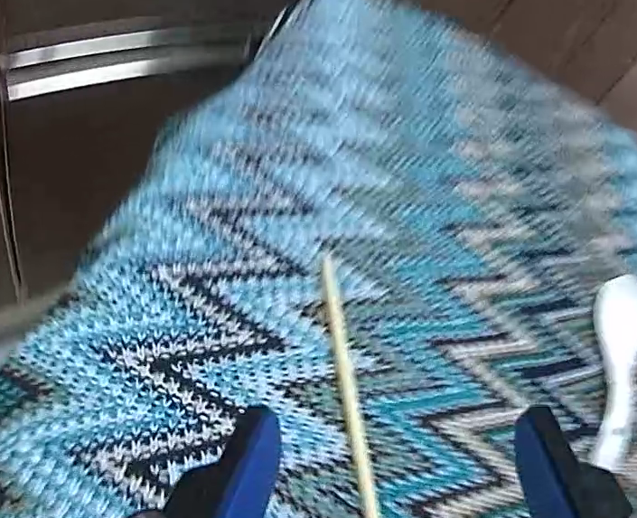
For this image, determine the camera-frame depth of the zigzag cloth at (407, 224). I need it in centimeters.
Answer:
31.0
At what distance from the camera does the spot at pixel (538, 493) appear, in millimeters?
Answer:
92
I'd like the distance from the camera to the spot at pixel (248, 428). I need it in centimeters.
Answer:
10.8
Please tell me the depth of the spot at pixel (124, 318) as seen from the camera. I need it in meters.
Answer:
0.222
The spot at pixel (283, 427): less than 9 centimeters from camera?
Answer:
no
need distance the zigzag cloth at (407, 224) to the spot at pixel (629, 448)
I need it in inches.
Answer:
7.3
